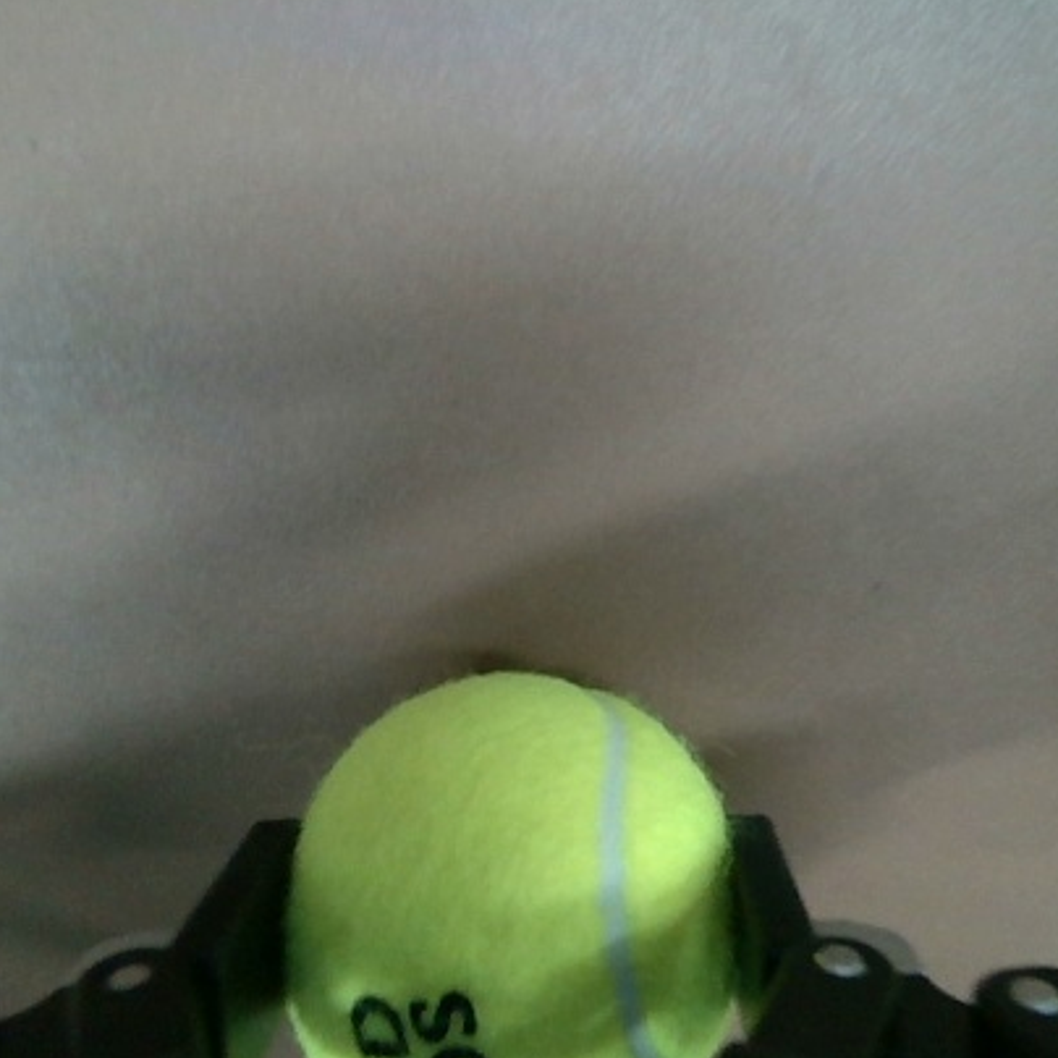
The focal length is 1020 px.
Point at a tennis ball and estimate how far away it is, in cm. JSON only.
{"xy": [511, 899], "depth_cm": 12.4}
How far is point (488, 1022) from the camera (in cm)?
12.0
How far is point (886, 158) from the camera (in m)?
0.149
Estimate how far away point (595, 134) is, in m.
0.148
